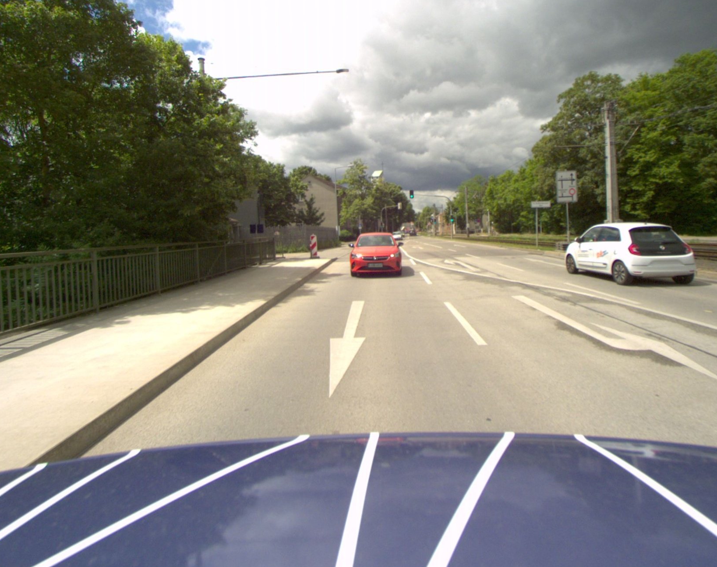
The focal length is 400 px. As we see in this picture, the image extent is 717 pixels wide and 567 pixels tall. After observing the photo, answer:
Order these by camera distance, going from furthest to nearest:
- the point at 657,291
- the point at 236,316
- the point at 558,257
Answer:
the point at 558,257 → the point at 657,291 → the point at 236,316

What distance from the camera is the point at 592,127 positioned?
41826mm

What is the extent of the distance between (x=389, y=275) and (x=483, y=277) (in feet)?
11.0

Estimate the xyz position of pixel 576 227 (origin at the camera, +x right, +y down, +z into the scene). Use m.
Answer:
(26.24, -6.72, 46.42)

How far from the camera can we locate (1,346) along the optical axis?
5726 millimetres

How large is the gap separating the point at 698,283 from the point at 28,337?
11.8m

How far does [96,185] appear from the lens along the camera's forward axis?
417 inches

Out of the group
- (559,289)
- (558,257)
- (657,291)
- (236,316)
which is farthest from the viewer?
(558,257)

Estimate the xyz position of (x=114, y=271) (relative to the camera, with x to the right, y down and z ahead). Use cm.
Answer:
(-475, -27, 804)

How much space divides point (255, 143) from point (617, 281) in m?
17.1

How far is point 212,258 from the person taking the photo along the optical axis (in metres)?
12.7

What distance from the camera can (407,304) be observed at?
899cm

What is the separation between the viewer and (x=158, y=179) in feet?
33.1

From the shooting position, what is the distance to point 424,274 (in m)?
14.3

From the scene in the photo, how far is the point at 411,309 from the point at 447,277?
526 centimetres

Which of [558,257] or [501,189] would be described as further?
[501,189]

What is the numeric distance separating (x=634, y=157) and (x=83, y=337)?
42.6m

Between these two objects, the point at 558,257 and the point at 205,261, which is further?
the point at 558,257

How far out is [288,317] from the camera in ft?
26.4

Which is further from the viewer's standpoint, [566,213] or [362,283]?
[566,213]

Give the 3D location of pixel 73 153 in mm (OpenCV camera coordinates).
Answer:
(-6316, -2903, 8834)

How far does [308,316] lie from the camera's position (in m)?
8.03

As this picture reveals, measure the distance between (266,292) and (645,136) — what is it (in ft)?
128
